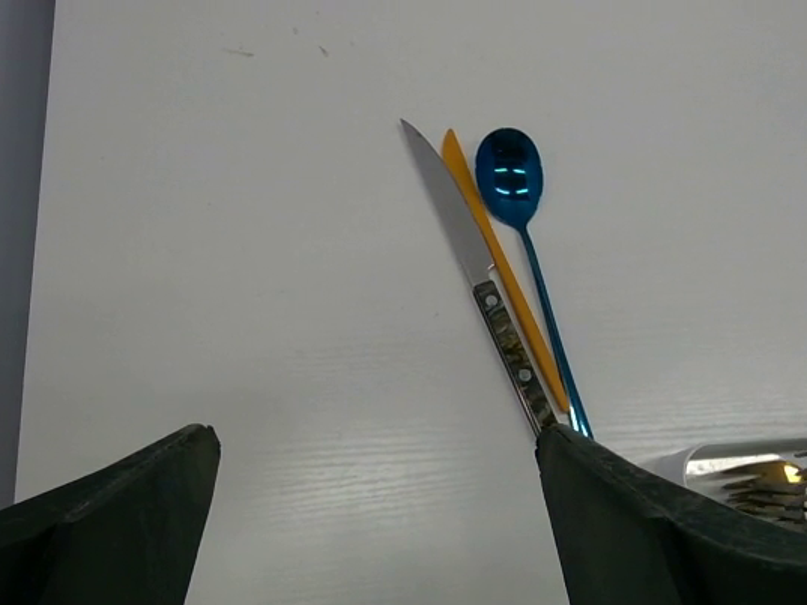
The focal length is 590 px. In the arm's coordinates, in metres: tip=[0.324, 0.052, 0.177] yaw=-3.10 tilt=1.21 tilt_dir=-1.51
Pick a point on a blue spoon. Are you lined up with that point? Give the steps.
Blue spoon: pixel (511, 168)
Spot straight below the gripper: (402, 500)
Offset right in the image ≈ 0.065 m
Offset up in the image ≈ 0.183 m
Image right, in the arm's axes = (cos(yaw), sin(yaw)) = (cos(-3.10), sin(-3.10)) = (-0.999, -0.042)
Image up, in the arm's axes = (-sin(yaw), cos(yaw)) = (0.042, -0.999)
Move = offset right × image right + offset up × image up = 0.065 × (-0.999, -0.042) + 0.183 × (0.042, -0.999) = (-0.057, -0.186) m
Goal = tip + move = (0.324, 0.052) + (-0.057, -0.186) = (0.267, -0.134) m
Distance to move = √((-0.057)² + (-0.186)²) = 0.195 m
Lined up (within 0.02 m)? 0.195 ≥ 0.02, so no
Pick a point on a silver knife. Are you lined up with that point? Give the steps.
Silver knife: pixel (481, 273)
Spot straight below the gripper: (402, 500)
Offset right in the image ≈ 0.046 m
Offset up in the image ≈ 0.126 m
Image right, in the arm's axes = (cos(yaw), sin(yaw)) = (cos(-3.10), sin(-3.10)) = (-0.999, -0.042)
Image up, in the arm's axes = (-sin(yaw), cos(yaw)) = (0.042, -0.999)
Move = offset right × image right + offset up × image up = 0.046 × (-0.999, -0.042) + 0.126 × (0.042, -0.999) = (-0.041, -0.128) m
Goal = tip + move = (0.324, 0.052) + (-0.041, -0.128) = (0.283, -0.076) m
Distance to move = √((-0.041)² + (-0.128)²) = 0.134 m
Lined up (within 0.02 m)? 0.134 ≥ 0.02, so no
